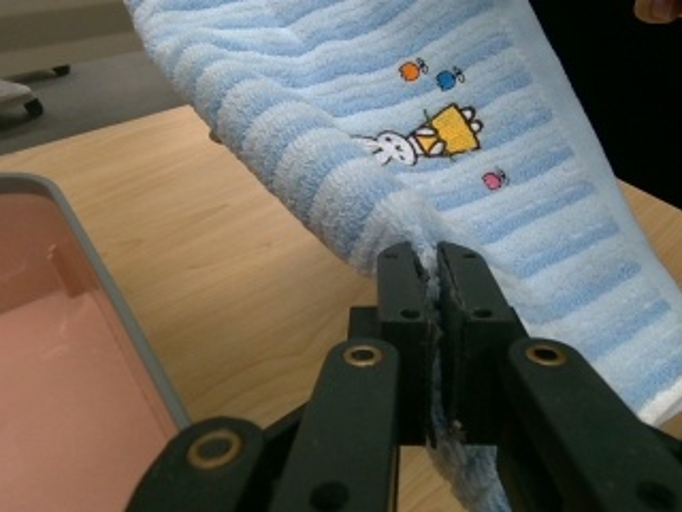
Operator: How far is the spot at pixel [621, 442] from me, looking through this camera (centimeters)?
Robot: That's 5.1 cm.
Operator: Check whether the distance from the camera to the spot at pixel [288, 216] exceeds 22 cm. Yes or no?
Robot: yes
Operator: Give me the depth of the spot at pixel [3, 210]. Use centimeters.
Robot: Roughly 27.4 cm from the viewpoint.
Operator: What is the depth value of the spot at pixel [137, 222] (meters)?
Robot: I'd say 0.377 m.
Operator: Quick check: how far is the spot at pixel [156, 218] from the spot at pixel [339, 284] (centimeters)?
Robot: It's about 16.4 cm.
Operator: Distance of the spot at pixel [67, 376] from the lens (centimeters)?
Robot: It's 27.6 cm away.
